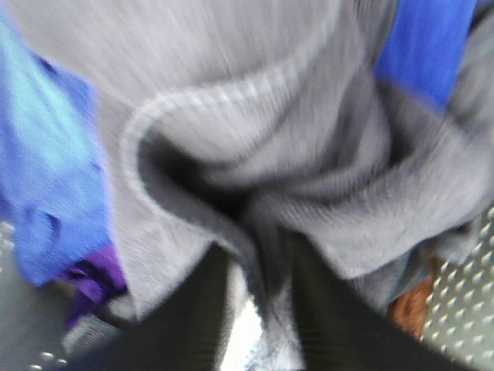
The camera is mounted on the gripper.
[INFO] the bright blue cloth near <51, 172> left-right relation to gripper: left
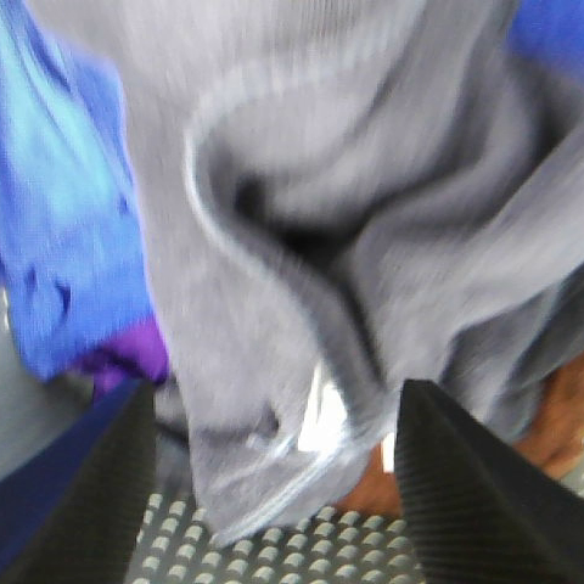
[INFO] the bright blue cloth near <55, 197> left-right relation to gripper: left
